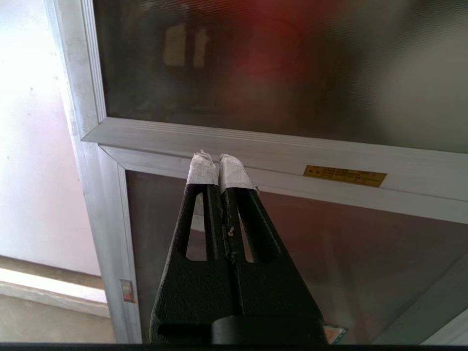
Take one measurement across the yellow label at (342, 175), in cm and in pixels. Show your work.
Actual span ≈ 9.0 cm
Edge pixels: (304, 172), (383, 180)
Apparent span = √((383 − 304)² + (180 − 172)²) = 79 px
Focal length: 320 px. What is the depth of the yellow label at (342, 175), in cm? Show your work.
Distance = focal length × actual span / apparent span = 320 × 9.0 / 79 = 36.5 cm
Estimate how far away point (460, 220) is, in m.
0.37
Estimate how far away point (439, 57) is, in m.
0.28
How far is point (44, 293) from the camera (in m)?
1.12
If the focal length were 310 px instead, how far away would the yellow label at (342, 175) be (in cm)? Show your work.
Distance = focal length × actual span / apparent span = 310 × 9.0 / 79 = 35.3 cm
